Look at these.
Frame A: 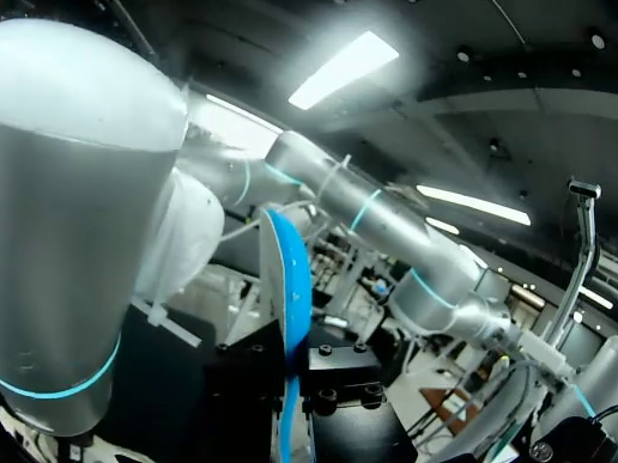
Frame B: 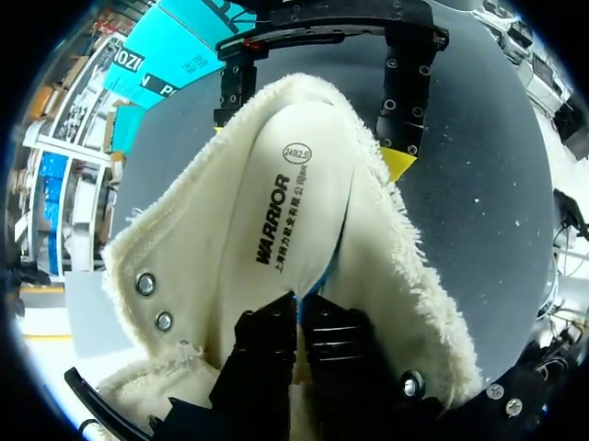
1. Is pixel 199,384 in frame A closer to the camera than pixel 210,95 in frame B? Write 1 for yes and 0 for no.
0
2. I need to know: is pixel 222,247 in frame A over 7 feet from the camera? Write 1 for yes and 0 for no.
0
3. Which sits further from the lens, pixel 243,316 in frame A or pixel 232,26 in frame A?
Pixel 232,26 in frame A.
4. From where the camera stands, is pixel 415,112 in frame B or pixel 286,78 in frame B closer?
Pixel 415,112 in frame B.
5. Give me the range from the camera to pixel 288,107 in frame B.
0.3 feet.
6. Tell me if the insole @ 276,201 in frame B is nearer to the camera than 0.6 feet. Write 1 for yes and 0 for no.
1
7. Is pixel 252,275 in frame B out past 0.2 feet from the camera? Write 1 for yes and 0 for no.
1
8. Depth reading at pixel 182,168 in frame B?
0.6 feet.
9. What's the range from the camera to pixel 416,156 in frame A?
15.1 feet.
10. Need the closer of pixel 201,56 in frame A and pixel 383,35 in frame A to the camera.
Pixel 383,35 in frame A.
